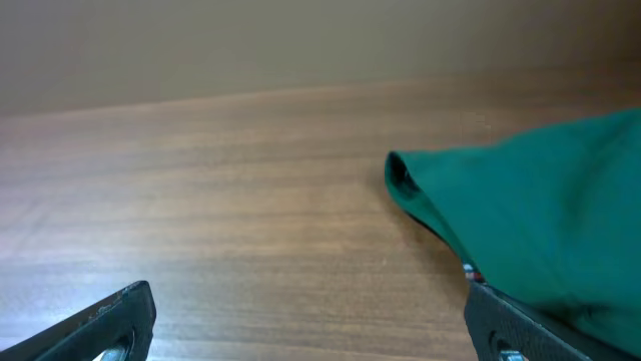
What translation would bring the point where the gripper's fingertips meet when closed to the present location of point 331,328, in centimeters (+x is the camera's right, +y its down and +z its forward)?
(1.1, 7.9, 15.3)

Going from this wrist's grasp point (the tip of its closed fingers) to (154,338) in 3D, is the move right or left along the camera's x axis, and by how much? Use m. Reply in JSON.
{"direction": "left", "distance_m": 0.130}

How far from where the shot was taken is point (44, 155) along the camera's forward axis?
1.703ft

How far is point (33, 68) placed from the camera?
23.71 inches

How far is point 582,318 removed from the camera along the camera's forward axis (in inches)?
8.12

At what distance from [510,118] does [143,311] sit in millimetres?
490

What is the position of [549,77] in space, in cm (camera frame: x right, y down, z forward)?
(38.0, -16.7, 52.7)

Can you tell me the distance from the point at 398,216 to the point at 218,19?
44.1 centimetres

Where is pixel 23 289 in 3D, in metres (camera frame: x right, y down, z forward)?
(-0.285, 0.106, 0.312)

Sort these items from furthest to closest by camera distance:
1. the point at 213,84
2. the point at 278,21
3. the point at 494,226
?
1. the point at 213,84
2. the point at 278,21
3. the point at 494,226

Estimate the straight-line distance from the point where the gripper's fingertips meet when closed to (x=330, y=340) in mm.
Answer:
169

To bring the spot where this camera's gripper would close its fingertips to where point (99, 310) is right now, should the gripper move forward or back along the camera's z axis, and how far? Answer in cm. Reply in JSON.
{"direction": "back", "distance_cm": 2.3}

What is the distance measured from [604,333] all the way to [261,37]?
1.836ft

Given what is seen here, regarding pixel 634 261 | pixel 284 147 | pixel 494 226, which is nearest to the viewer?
pixel 634 261

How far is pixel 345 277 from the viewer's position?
281 millimetres

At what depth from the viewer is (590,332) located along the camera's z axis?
0.209m

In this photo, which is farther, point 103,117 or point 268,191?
point 103,117

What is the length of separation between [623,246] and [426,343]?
0.456 ft

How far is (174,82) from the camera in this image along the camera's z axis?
609 mm

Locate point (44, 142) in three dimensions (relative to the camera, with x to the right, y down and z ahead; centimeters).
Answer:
(-47.1, -6.3, 55.5)

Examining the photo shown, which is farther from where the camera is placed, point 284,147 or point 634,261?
point 284,147

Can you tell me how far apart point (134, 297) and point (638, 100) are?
2.049ft

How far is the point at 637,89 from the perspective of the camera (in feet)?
1.529

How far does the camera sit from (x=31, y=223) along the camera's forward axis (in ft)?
1.275

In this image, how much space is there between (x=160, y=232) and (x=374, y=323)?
243mm

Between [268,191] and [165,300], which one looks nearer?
[165,300]

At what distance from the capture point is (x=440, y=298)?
25.7 cm
